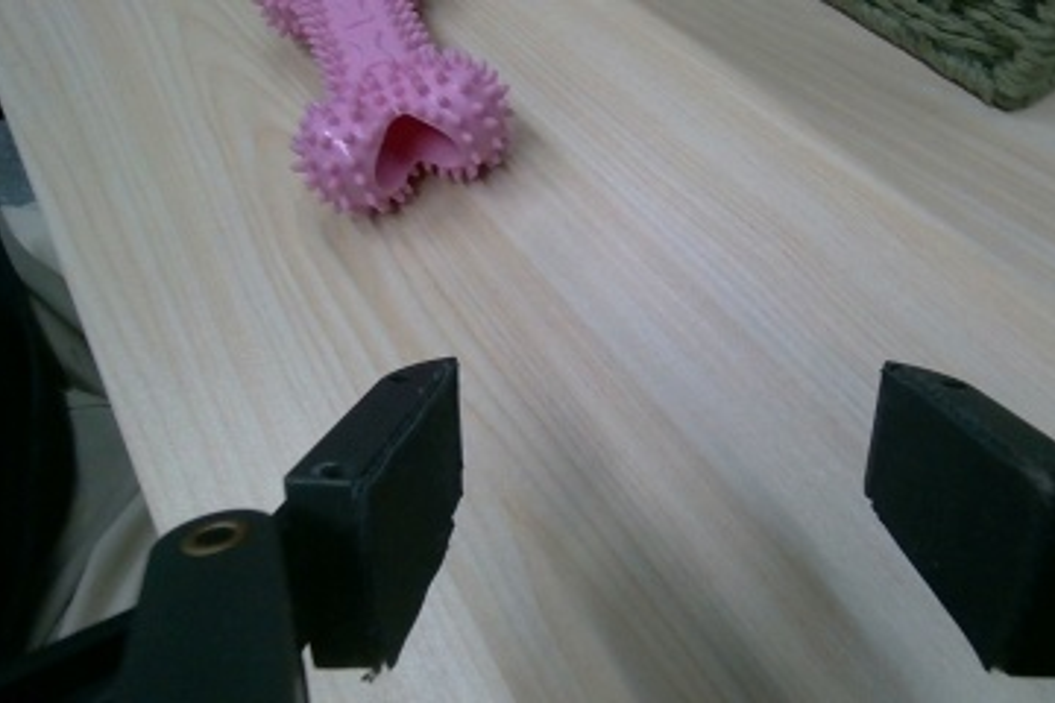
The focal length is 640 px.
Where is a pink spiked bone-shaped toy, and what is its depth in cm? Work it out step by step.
Position in the image: (411, 109)
Edge pixels: (308, 108), (489, 70)
Apparent size = sqrt((489 - 308)^2 + (108 - 70)^2) = 185 px
Actual size ≈ 4.8 cm
Distance = focal length * actual size / apparent size = 640 * 4.8 / 185 = 16.6 cm
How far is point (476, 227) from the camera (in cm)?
17.6
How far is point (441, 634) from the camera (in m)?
0.127
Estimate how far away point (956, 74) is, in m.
0.179
